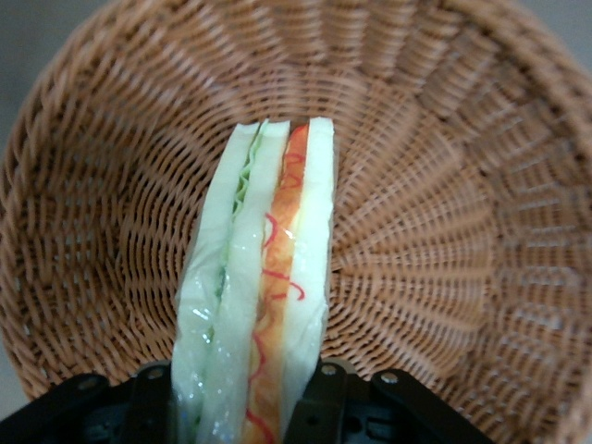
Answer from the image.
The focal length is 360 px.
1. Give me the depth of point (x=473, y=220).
19.1 cm
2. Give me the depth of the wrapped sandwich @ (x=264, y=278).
12.6 cm
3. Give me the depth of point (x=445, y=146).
18.7 cm
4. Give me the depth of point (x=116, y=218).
20.6 cm
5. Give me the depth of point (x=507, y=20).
13.9 cm
